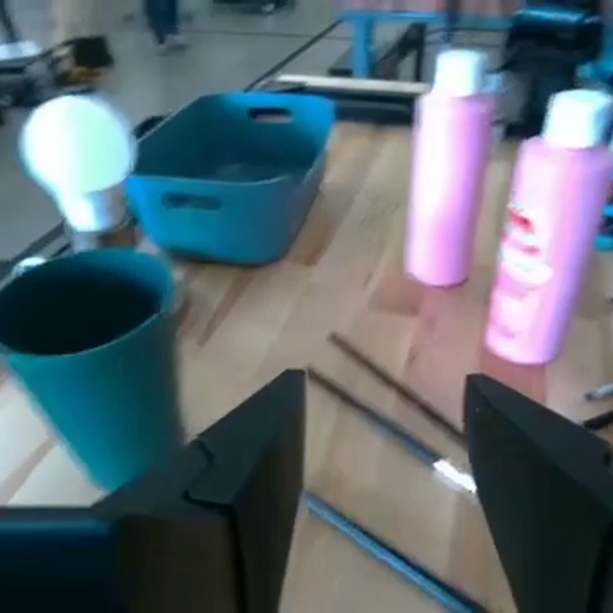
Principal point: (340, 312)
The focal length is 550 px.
Please state where the pink paint bottle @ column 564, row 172 is relative to the camera as three numbers (x, y, z) in cm, using axes x right, y down, z forward.
(11.2, -6.9, 27.3)

Please provide the camera-relative position of the white light bulb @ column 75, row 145 as an (x, y, z) triple in cm, using the convention x right, y down, z forward.
(-14.5, -9.1, 30.3)

quick one: x, y, z of the teal cup from the camera in cm? axes x right, y down, z forward.
(-13.5, 1.0, 28.2)

